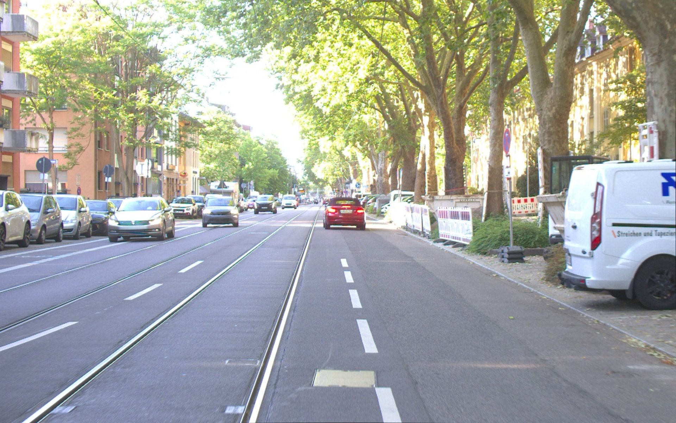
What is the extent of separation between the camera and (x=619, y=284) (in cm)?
1578

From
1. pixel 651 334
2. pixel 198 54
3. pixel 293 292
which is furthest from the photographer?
pixel 198 54

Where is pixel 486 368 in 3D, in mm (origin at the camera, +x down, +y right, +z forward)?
(1416, 1332, 10659)

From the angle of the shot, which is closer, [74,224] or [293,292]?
[293,292]

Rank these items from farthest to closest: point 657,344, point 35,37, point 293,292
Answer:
point 35,37 > point 293,292 > point 657,344

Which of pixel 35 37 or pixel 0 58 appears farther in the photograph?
pixel 35 37

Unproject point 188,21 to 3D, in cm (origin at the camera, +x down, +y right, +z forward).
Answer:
(-1160, -927, 7597)

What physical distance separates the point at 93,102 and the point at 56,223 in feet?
111

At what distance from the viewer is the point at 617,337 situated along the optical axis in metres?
13.5

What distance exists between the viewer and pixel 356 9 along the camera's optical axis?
1909 inches

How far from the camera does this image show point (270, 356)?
11.3 metres

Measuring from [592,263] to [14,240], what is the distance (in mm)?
20679

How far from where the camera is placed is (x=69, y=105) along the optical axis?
70.4 meters

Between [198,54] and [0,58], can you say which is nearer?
[0,58]

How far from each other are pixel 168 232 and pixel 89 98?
32670 millimetres

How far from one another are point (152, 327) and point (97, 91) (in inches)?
2351

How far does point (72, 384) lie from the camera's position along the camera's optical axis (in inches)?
372

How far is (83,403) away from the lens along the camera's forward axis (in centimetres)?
859

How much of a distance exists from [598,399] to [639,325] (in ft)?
16.9

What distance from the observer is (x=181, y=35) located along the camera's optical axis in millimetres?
75742

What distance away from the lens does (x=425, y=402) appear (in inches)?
349

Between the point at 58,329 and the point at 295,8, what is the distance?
3655 centimetres

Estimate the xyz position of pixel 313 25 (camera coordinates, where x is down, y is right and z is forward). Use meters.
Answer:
(-7.31, -0.88, 48.90)
